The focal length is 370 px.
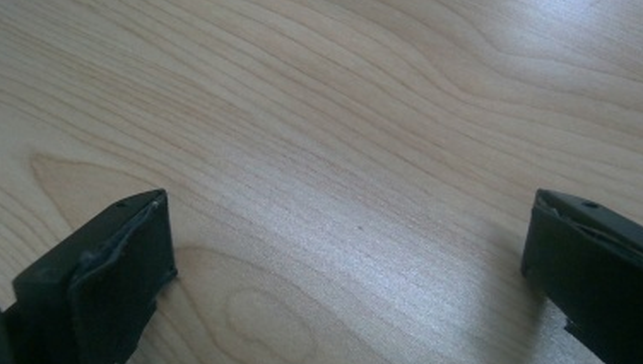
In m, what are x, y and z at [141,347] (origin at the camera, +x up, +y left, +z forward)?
(-0.040, 0.044, 0.089)

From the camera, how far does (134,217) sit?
0.07 m

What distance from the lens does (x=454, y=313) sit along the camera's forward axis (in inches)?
3.70

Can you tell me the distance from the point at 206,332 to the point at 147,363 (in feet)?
0.05

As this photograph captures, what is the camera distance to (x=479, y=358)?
9.0 cm

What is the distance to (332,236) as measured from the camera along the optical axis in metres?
0.10

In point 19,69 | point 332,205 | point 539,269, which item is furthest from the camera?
point 19,69

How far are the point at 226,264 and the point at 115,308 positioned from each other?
38mm

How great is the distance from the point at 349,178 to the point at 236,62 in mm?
60

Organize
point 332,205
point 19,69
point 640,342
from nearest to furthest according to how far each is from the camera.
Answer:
point 640,342, point 332,205, point 19,69

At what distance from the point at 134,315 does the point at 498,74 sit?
0.427 feet

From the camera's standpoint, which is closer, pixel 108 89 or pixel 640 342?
pixel 640 342

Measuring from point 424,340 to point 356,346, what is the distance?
0.02 metres

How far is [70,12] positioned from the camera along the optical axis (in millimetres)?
142

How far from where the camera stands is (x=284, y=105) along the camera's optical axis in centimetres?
12.2

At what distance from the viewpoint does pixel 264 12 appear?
142mm

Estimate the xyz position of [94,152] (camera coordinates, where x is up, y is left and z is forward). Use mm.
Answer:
(9, 71, 114)

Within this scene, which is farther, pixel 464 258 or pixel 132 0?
pixel 132 0

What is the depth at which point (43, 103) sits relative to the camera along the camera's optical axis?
0.12 m

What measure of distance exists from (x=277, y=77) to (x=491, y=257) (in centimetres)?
8.7

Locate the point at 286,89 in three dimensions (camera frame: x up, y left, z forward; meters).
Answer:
(0.031, 0.012, 0.125)

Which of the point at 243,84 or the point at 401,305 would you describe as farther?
the point at 243,84

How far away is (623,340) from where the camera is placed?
64mm
